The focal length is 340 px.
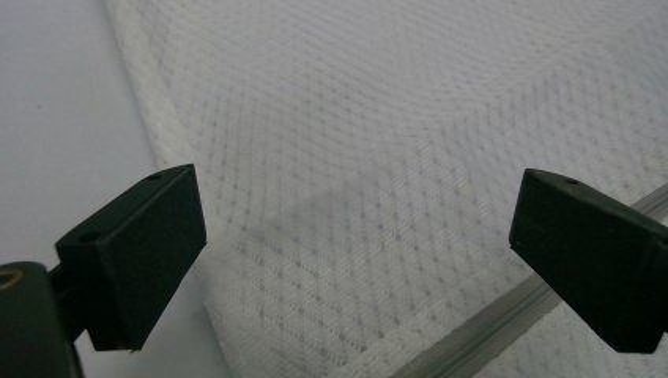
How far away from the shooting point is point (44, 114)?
14.9 cm

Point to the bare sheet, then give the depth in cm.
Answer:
(63, 118), 14.9 cm

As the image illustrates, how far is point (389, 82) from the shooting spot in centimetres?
16.4

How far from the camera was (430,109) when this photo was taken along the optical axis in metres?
0.157

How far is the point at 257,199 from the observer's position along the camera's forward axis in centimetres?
13.6

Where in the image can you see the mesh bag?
(378, 158)

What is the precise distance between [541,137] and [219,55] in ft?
0.512

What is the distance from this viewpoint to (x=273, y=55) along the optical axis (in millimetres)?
167

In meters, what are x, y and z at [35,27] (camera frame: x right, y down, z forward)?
(-0.149, -0.081, 0.169)

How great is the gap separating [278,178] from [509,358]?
10.6cm

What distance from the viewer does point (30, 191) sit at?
0.134m

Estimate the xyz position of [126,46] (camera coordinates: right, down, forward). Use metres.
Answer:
(-0.101, -0.069, 0.165)

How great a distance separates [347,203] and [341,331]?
4.7 cm

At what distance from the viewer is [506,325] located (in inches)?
4.77

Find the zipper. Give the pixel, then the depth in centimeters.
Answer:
(490, 323), 12.1 centimeters

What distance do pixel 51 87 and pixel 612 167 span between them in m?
0.254

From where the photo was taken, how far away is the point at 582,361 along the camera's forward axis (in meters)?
0.117

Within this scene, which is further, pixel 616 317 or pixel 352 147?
pixel 352 147

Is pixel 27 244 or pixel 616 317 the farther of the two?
pixel 27 244
